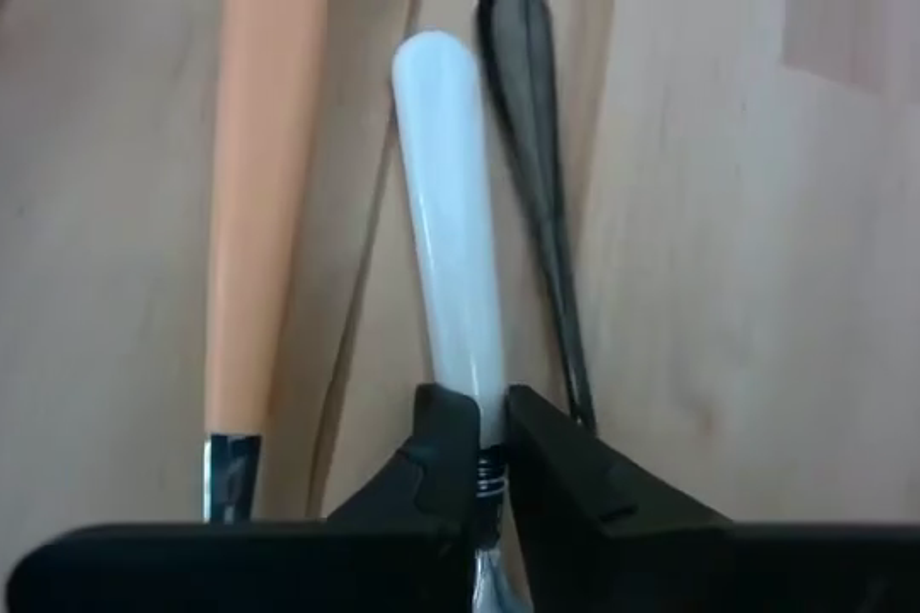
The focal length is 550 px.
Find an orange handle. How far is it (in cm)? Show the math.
Position in the image: (275, 28)
Edges: (214, 213), (297, 219)
Size in pixels = sqrt((297 - 214)^2 + (219 - 213)^2) = 83 px
Physical size: about 1.4 cm
Distance from the camera = focal length * physical size / size in pixels = 550 * 1.4 / 83 = 9.3 cm
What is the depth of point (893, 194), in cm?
13.1
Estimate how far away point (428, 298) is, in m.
0.11
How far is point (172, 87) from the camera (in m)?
0.11
